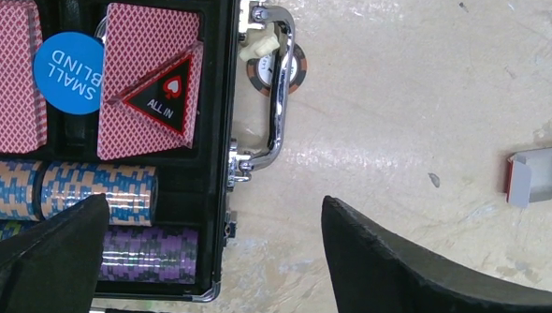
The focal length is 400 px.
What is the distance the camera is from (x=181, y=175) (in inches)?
10.97

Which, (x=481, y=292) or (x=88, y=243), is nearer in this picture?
(x=481, y=292)

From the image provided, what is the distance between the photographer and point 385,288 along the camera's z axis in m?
0.09

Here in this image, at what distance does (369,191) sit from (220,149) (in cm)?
12.8

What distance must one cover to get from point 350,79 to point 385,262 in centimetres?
20.7

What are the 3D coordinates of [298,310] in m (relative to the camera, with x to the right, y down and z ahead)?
(0.018, 0.128, 0.345)

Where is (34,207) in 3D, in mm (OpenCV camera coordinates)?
(-148, 31, 232)

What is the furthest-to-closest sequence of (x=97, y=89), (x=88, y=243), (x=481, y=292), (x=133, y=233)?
(x=133, y=233) → (x=97, y=89) → (x=88, y=243) → (x=481, y=292)

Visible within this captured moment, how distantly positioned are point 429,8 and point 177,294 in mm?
260

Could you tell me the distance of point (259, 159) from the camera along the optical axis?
0.27 meters

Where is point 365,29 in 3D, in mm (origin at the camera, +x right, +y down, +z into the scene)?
(59, -85, 271)

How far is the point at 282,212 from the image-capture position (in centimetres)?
31.1

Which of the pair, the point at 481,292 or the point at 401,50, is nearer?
the point at 481,292

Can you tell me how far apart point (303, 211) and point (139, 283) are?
0.426 ft

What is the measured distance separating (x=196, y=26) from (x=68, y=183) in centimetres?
12.4

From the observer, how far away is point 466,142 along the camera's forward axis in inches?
12.25

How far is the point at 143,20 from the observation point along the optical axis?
0.21 m

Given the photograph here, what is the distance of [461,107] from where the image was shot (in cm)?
30.1

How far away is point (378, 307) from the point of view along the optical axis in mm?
97

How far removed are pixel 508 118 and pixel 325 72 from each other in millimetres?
143

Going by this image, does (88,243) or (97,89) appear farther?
(97,89)

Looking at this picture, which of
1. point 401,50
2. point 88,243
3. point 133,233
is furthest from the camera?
point 401,50

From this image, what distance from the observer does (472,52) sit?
0.29 m
